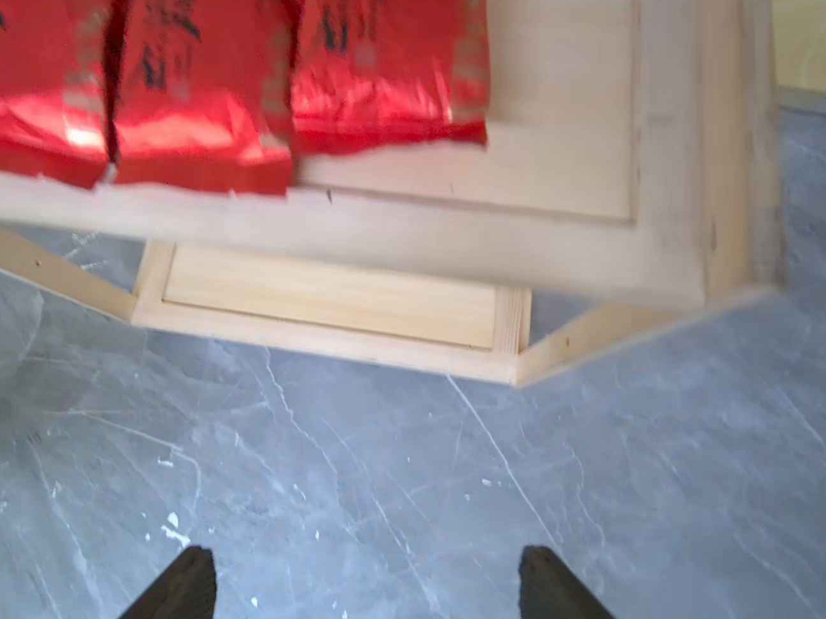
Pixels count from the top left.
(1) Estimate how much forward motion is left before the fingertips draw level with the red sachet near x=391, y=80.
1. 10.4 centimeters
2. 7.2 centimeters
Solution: 2
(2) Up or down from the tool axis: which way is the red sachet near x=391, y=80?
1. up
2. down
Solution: 1
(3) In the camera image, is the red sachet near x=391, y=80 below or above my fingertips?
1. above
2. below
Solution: 1
